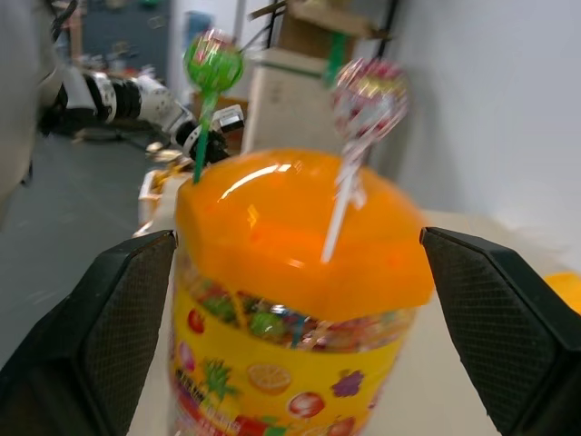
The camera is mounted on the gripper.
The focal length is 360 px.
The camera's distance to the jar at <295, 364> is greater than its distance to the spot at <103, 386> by 9.2cm.
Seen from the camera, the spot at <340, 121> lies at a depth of 11.9cm.
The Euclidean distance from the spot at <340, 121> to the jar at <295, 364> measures 10.2cm.
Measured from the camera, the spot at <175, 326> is 18.7cm away.
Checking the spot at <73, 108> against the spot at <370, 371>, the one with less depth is the spot at <370, 371>.
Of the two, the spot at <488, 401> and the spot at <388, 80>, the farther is the spot at <388, 80>.
